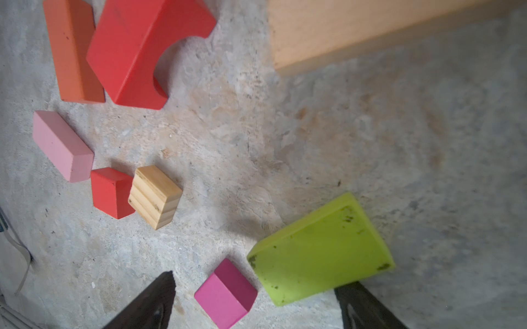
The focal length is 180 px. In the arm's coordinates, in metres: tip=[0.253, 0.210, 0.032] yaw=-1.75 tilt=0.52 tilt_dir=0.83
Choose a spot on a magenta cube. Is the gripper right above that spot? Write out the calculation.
Magenta cube: pixel (226, 296)
Going straight down, the gripper lands at: (253, 280)
Offset right in the image: about -0.020 m
Offset up in the image: about -0.019 m
Image right, in the arm's axes = (cos(yaw), sin(yaw)) = (cos(-1.75), sin(-1.75)) = (-0.178, -0.984)
Image up, in the arm's axes = (-sin(yaw), cos(yaw)) = (0.984, -0.178)
Move = offset right * image right + offset up * image up = -0.020 * (-0.178, -0.984) + (-0.019) * (0.984, -0.178) = (-0.015, 0.023) m
New position = tip + move = (0.253, 0.210) + (-0.015, 0.023) = (0.238, 0.233) m
Length of the move = sqrt((-0.015)^2 + 0.023^2) = 0.027 m
Lined up (within 0.02 m)? 0.027 >= 0.02, so no
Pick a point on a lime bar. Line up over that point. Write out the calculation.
Lime bar: pixel (330, 250)
Going straight down, the gripper lands at: (253, 280)
Offset right in the image: about 0.035 m
Offset up in the image: about 0.024 m
Image right, in the arm's axes = (cos(yaw), sin(yaw)) = (cos(-1.75), sin(-1.75)) = (-0.178, -0.984)
Image up, in the arm's axes = (-sin(yaw), cos(yaw)) = (0.984, -0.178)
Move = offset right * image right + offset up * image up = 0.035 * (-0.178, -0.984) + 0.024 * (0.984, -0.178) = (0.017, -0.039) m
New position = tip + move = (0.253, 0.210) + (0.017, -0.039) = (0.270, 0.171) m
Length of the move = sqrt(0.017^2 + (-0.039)^2) = 0.043 m
Lined up already (within 0.02 m)? 0.043 >= 0.02, so no
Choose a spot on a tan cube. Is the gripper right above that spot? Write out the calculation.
Tan cube: pixel (156, 193)
Going straight down, the gripper lands at: (253, 280)
Offset right in the image: about -0.068 m
Offset up in the image: about 0.035 m
Image right, in the arm's axes = (cos(yaw), sin(yaw)) = (cos(-1.75), sin(-1.75)) = (-0.178, -0.984)
Image up, in the arm's axes = (-sin(yaw), cos(yaw)) = (0.984, -0.178)
Move = offset right * image right + offset up * image up = -0.068 * (-0.178, -0.984) + 0.035 * (0.984, -0.178) = (0.047, 0.061) m
New position = tip + move = (0.253, 0.210) + (0.047, 0.061) = (0.300, 0.271) m
Length of the move = sqrt(0.047^2 + 0.061^2) = 0.077 m
Lined up (within 0.02 m)? 0.077 >= 0.02, so no
